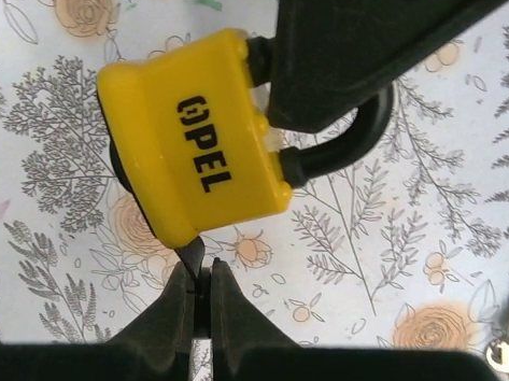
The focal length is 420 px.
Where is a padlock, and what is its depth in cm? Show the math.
Pixel: (200, 169)
Opposite edges: (220, 31), (280, 212)
Size in pixels = sqrt((280 - 220)^2 + (212 - 31)^2) = 191 px
True size ≈ 4.2 cm
Distance from the camera = focal length * true size / size in pixels = 420 * 4.2 / 191 = 9.2 cm
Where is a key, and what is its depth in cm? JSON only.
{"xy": [506, 357], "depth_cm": 24.1}
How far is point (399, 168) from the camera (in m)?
0.21
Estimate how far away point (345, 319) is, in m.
0.24
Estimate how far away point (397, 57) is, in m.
0.08
